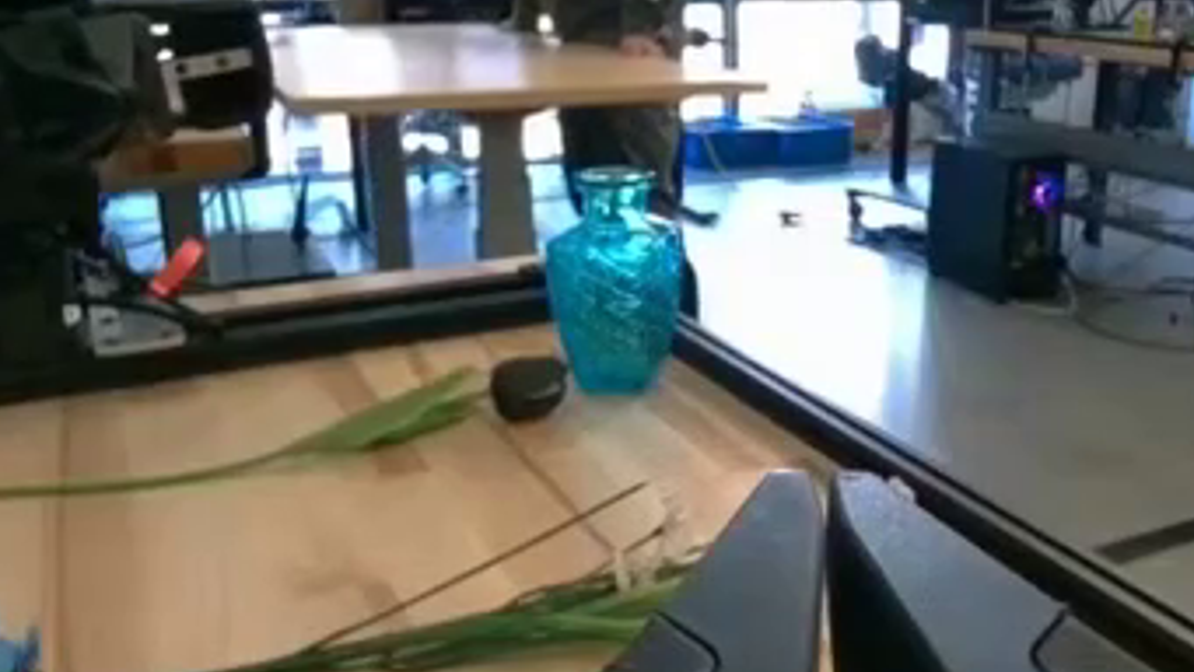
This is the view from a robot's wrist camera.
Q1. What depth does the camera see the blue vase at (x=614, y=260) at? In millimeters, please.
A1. 638 millimeters

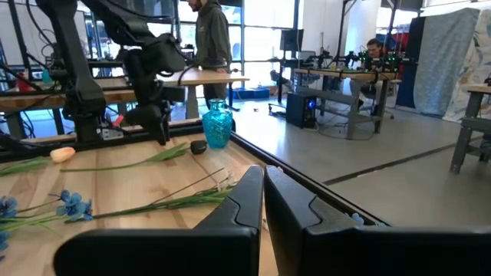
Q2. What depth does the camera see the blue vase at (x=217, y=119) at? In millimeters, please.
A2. 639 millimeters

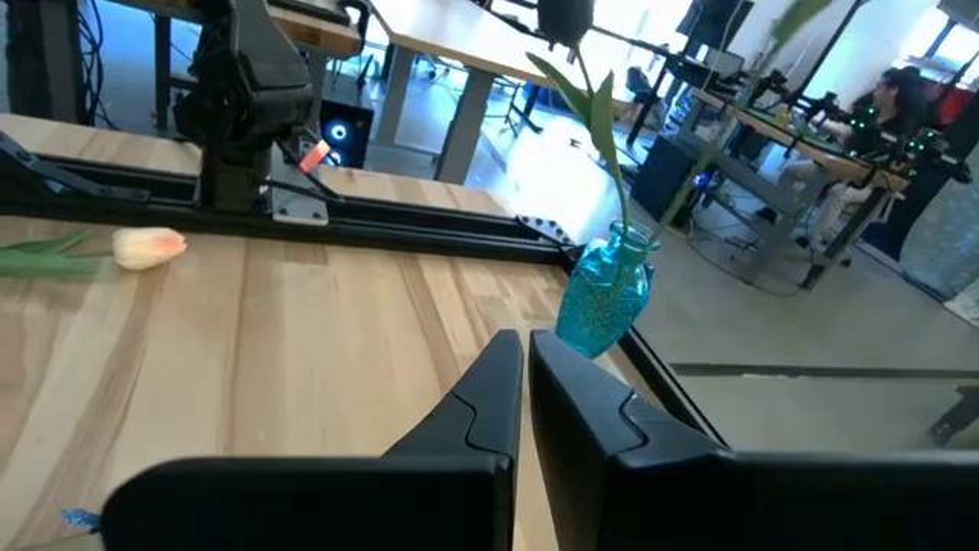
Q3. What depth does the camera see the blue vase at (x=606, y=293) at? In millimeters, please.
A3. 424 millimeters

